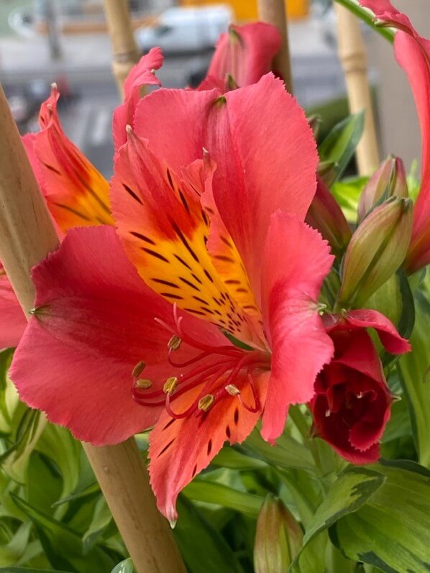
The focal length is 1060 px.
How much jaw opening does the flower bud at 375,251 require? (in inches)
0.4 in
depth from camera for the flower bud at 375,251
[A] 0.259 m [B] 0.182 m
B
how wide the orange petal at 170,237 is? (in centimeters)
1.5 cm
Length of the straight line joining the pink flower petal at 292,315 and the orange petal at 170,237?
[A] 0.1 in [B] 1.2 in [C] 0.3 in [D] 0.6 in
B
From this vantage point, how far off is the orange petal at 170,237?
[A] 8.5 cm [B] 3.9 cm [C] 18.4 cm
C
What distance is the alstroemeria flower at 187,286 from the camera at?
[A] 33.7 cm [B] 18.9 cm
B
